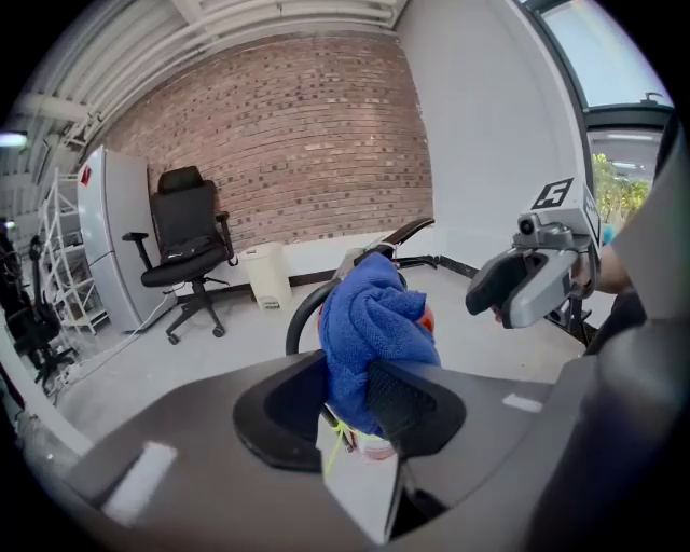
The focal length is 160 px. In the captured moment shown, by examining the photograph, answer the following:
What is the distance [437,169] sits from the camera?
1142 millimetres

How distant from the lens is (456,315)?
2.304 ft

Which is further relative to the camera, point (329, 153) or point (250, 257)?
point (329, 153)

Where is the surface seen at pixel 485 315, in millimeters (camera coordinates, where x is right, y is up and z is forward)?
(715, -212, 652)

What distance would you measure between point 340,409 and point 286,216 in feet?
4.314

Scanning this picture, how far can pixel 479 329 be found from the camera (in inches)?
22.86

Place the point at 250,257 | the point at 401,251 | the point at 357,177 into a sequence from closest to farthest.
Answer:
the point at 250,257 → the point at 357,177 → the point at 401,251

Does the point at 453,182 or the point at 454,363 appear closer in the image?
the point at 454,363

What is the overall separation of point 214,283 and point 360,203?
136.7cm

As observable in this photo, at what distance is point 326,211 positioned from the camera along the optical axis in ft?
4.041

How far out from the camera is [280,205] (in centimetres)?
116.7

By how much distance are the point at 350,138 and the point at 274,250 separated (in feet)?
3.456

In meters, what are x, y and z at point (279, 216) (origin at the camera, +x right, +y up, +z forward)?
(-0.504, 0.453, 1.192)

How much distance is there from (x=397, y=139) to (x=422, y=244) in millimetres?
943

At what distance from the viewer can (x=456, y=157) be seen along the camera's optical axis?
0.909m

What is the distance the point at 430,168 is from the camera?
1.211 m

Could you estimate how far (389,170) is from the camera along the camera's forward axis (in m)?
1.186
